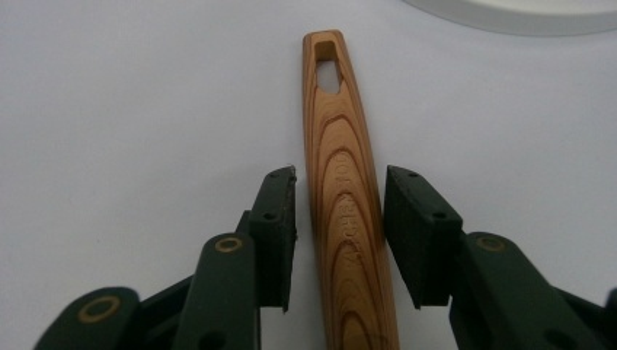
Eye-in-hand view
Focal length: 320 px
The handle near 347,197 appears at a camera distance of 0.105 metres.
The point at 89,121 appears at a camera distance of 0.129 metres.
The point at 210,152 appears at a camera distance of 0.125 metres.
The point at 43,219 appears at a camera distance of 0.122 metres.
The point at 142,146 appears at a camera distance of 0.126 metres.
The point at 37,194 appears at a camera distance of 0.124 metres.
